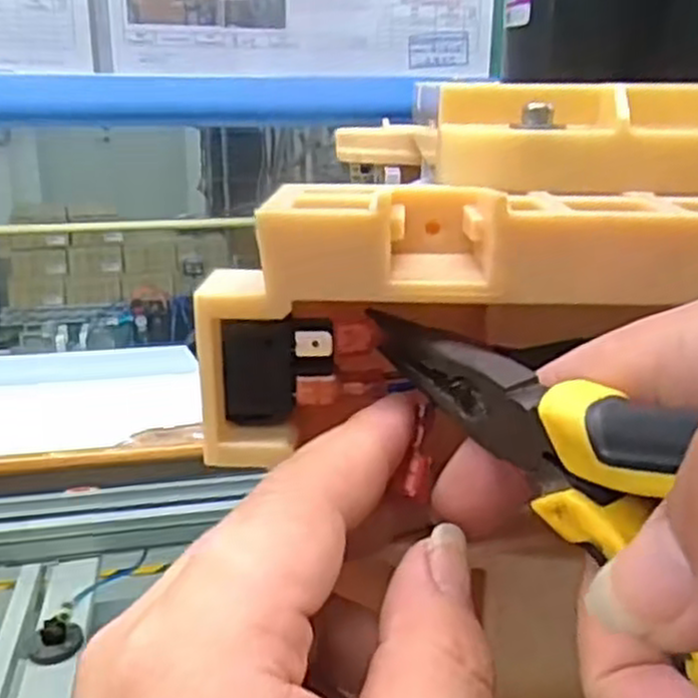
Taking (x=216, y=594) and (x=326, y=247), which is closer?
(x=216, y=594)

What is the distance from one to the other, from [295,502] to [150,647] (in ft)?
0.125

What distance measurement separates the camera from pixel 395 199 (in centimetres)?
19.8

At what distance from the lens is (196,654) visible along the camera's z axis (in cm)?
13.3

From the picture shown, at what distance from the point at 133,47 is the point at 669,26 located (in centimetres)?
41.7

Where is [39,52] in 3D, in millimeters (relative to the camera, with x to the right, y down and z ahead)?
(-223, -214, 578)

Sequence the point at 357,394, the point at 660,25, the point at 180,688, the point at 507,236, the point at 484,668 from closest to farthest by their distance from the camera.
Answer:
the point at 180,688 → the point at 484,668 → the point at 507,236 → the point at 357,394 → the point at 660,25

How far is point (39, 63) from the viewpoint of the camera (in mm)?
583

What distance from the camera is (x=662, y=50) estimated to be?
29.2 centimetres

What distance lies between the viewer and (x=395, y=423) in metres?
0.185

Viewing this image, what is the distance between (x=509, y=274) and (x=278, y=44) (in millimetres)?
493

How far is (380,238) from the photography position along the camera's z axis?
17.6 cm

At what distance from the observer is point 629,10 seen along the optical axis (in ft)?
0.945

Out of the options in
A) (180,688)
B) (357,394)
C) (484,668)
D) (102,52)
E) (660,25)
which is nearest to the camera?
(180,688)

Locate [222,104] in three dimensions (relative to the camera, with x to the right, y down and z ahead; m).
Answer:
(-0.106, -0.203, 0.665)

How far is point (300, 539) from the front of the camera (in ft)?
0.498

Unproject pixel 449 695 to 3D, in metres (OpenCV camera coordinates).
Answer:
(0.019, 0.064, 0.147)

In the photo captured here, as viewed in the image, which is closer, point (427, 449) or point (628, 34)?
point (427, 449)

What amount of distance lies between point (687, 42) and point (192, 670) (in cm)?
27.1

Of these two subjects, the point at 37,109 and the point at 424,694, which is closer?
the point at 424,694

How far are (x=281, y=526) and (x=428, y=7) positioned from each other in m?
0.547

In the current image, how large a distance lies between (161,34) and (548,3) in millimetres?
373

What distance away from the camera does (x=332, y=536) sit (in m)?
0.158
